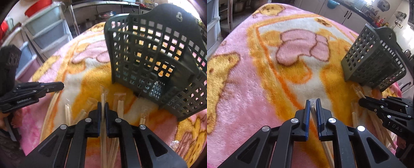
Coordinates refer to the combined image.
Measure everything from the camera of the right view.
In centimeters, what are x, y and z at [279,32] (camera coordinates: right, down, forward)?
(-8.4, -14.0, 21.3)

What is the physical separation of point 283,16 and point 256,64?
0.272 meters

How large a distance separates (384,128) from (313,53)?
9.86 inches

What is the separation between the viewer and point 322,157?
4.07 inches

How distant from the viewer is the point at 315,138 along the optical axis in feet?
0.383

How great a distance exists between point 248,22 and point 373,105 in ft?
1.310

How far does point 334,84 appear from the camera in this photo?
183 millimetres

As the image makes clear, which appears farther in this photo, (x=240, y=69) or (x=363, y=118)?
(x=363, y=118)

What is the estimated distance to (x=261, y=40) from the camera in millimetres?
177

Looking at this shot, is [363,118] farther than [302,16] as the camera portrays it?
No

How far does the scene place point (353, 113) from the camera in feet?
0.517

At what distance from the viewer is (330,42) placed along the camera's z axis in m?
0.273

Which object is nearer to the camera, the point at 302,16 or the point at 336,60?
the point at 336,60

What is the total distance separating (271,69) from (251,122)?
9.3 cm

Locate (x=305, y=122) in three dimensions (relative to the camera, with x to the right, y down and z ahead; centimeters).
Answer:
(-0.4, 3.4, 7.9)

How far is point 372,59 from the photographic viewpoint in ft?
0.481

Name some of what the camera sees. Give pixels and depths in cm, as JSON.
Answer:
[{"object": "basket", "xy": [369, 60], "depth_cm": 14.9}]

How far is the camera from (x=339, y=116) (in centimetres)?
14.9
